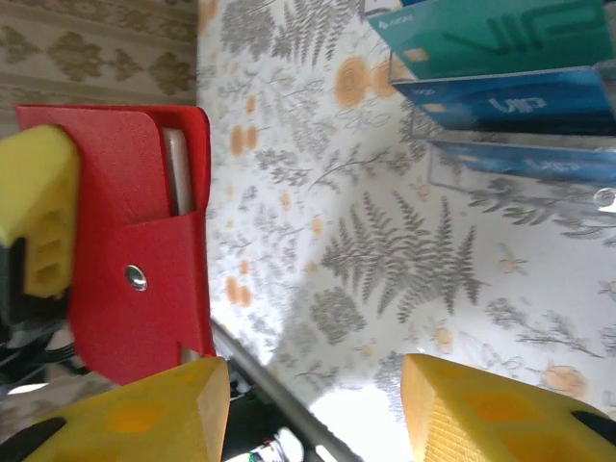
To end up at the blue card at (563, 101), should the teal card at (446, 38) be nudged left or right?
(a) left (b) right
b
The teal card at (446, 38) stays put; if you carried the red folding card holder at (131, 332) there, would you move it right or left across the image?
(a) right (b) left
a
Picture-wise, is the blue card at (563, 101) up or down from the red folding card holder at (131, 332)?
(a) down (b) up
b
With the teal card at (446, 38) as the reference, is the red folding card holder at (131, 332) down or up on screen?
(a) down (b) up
a
